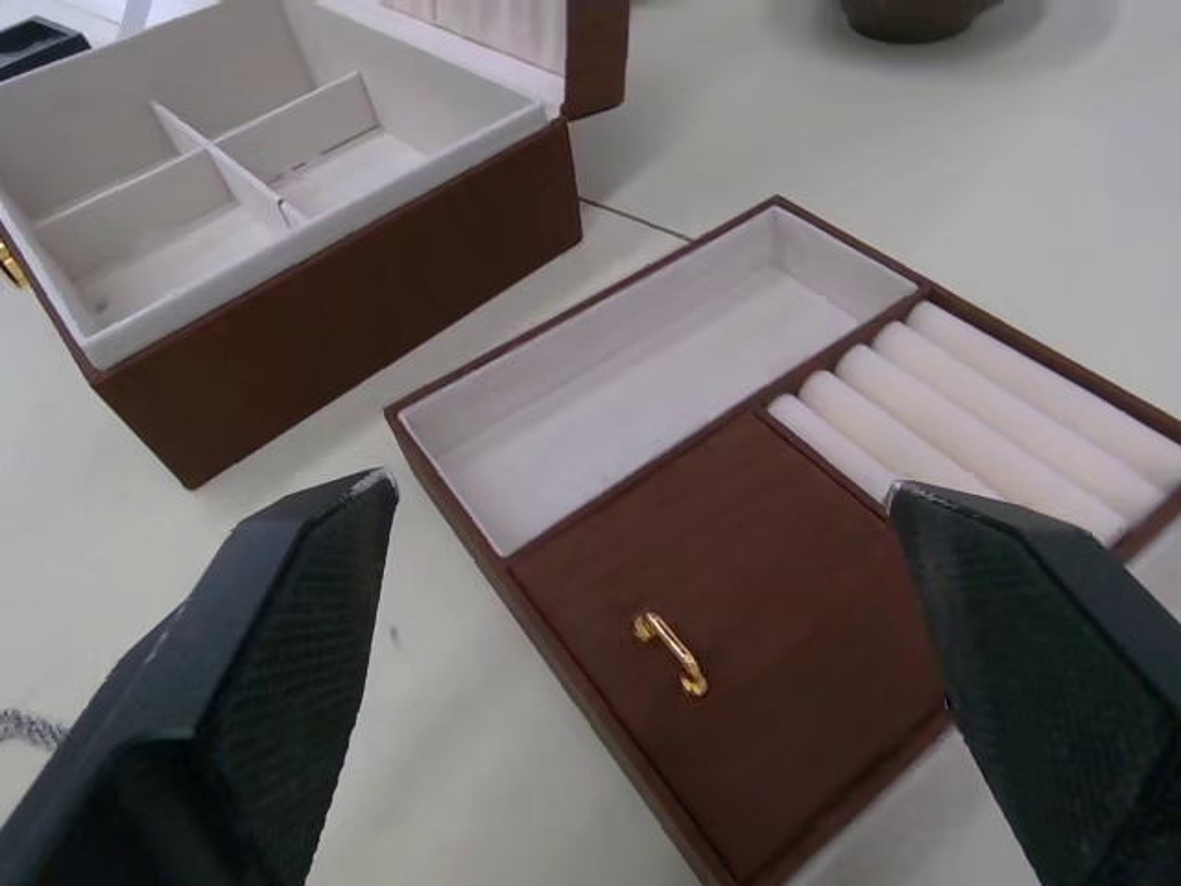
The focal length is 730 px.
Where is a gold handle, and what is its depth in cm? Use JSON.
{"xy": [650, 626], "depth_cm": 15.1}
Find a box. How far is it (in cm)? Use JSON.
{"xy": [261, 194], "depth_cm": 28.2}
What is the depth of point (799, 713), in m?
0.141
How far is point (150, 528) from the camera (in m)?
0.216
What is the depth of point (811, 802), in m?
0.131
